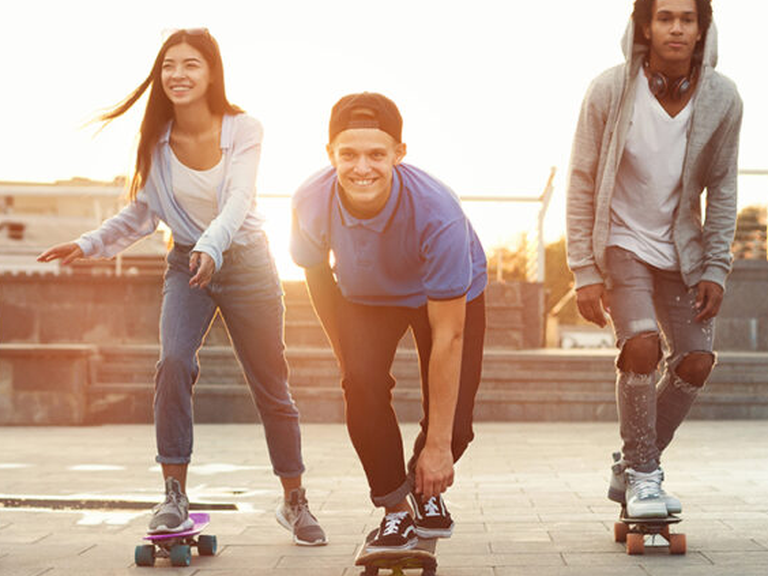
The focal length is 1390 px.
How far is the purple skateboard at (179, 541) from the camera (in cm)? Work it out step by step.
Edges: (135, 565), (215, 535)
Real size ≈ 26.1 cm
Size in pixels = √((215 - 135)² + (565 - 535)²) = 85 px
Depth = focal length × real size / size in pixels = 1390 × 26.1 / 85 = 426.8 cm
